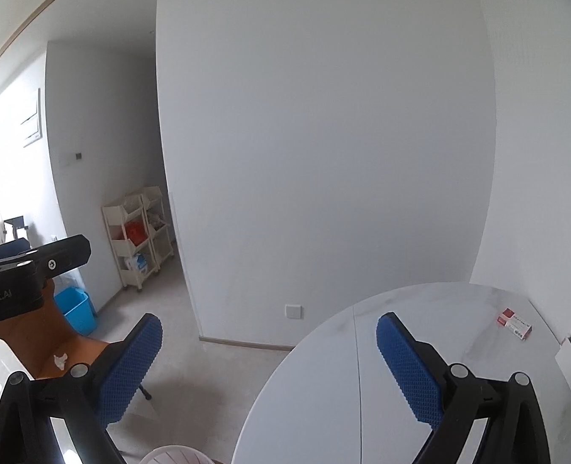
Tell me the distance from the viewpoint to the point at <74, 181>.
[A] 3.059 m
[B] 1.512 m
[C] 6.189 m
B
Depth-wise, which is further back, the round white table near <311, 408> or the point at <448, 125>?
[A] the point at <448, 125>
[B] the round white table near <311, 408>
A
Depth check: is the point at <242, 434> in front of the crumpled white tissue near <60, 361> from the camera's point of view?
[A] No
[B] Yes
B
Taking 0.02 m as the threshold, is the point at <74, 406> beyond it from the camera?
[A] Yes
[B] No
A
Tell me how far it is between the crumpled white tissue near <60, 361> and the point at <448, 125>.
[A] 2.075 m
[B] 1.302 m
A
